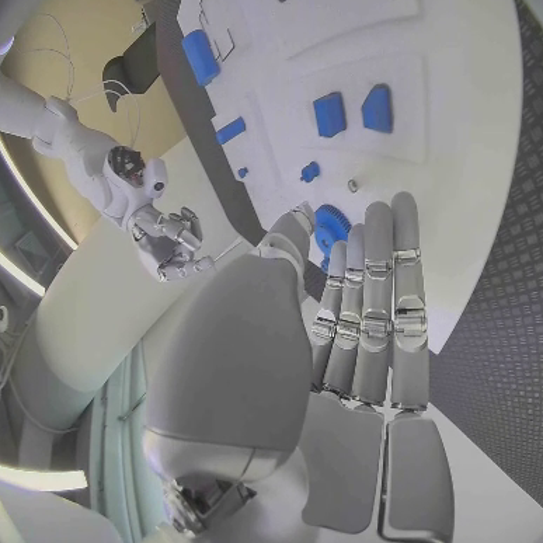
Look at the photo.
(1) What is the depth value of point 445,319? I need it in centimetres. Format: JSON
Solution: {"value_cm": 12.9}
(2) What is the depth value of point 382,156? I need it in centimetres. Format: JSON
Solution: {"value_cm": 11.1}
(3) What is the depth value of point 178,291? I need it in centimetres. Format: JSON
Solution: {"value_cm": 107.8}
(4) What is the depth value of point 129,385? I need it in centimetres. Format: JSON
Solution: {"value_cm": 145.3}
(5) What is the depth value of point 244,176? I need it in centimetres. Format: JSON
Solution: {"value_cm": 31.5}
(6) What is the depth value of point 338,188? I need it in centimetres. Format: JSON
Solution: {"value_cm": 17.2}
